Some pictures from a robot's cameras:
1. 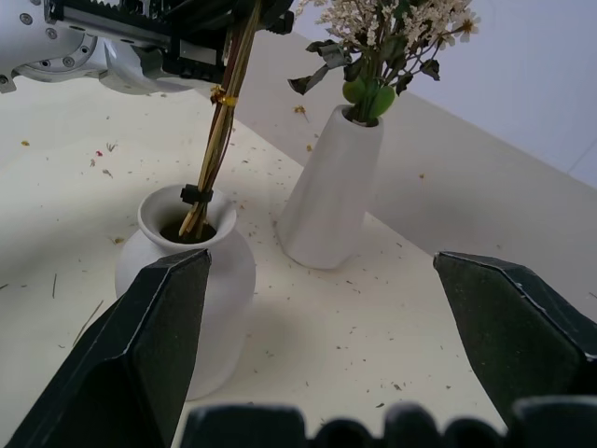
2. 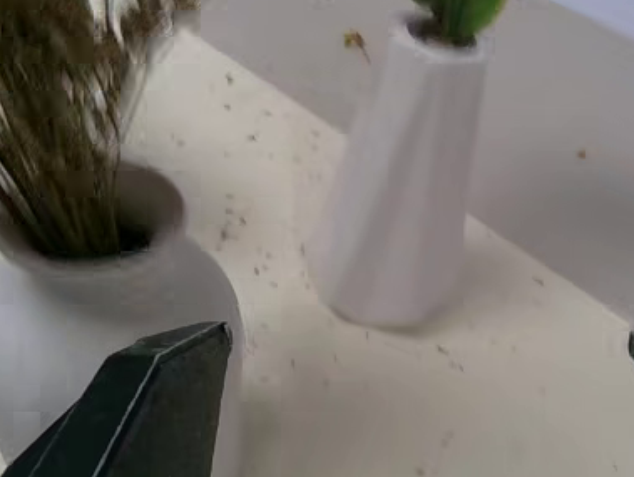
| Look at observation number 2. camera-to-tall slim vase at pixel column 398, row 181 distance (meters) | 0.281 |
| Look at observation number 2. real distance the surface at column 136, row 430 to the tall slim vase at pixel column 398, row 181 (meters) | 0.223 |
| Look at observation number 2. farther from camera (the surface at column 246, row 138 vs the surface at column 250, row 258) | surface at column 246, row 138 |
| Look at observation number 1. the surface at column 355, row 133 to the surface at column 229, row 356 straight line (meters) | 0.173 |
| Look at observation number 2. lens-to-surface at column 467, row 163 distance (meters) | 0.280 |
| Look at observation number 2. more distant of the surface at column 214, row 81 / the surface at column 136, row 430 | surface at column 214, row 81 |
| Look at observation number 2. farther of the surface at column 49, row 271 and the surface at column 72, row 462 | surface at column 49, row 271 |
